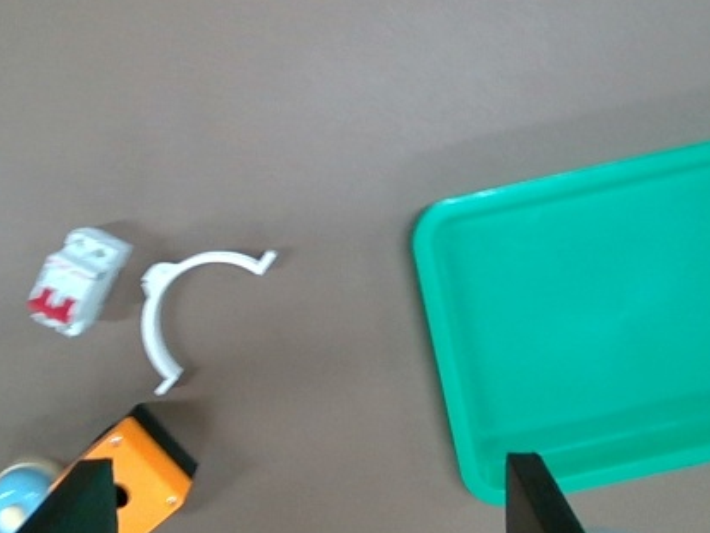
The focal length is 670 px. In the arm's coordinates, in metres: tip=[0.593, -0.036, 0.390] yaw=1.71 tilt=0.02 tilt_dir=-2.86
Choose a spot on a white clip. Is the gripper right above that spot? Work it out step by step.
White clip: pixel (158, 275)
Where the gripper would land: (340, 253)
Error right in the image ≈ -0.148 m
Error up in the image ≈ -0.014 m
Image right, in the arm's axes = (cos(yaw), sin(yaw)) = (cos(1.71), sin(1.71)) = (-0.139, 0.990)
Image up, in the arm's axes = (-sin(yaw), cos(yaw)) = (-0.990, -0.139)
Move = error right · image right + error up · image up = -0.148 · (-0.139, 0.990) + (-0.014) · (-0.990, -0.139) = (0.034, -0.145) m
Target = tip + move = (0.593, -0.036) + (0.034, -0.145) = (0.627, -0.181) m
Length of the move = √(0.034² + (-0.145)²) = 0.149 m
Lined up (within 0.02 m)? 0.149 ≥ 0.02, so no
